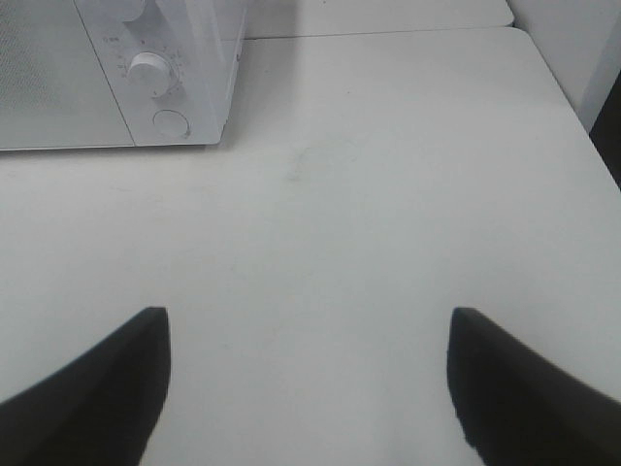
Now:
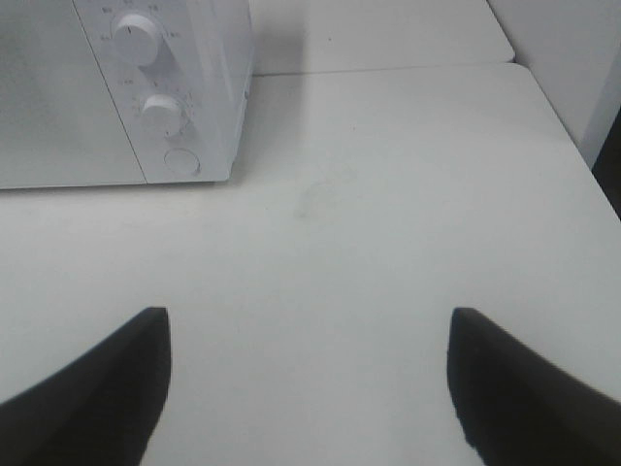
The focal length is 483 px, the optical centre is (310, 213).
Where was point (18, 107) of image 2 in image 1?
[1, 65]
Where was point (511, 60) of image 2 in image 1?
[511, 24]
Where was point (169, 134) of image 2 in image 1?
[157, 94]
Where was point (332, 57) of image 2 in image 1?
[327, 20]
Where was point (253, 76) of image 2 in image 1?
[245, 38]
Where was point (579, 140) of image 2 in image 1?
[578, 103]
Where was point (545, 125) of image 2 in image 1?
[544, 89]
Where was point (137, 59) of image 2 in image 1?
[121, 13]
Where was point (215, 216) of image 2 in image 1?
[206, 180]
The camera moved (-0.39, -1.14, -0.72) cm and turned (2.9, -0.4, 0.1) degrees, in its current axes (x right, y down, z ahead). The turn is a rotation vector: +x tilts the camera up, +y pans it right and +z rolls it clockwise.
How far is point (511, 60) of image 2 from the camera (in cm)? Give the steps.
In image 1: (511, 24)
Lens distortion: small
Without the rotation = (511, 24) rotated by (-2.9, 0.4, -0.1) degrees = (511, 51)
Disparity in y = 51 − 60 = -9 px, too small to triangulate
Depth by eye ≈ 70.6 cm
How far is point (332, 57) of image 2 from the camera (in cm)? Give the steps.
In image 1: (327, 20)
Lens distortion: small
Without the rotation = (327, 20) rotated by (-2.9, 0.4, -0.1) degrees = (330, 48)
Disparity in y = 48 − 57 = -9 px, too small to triangulate
Depth by eye ≈ 73.9 cm
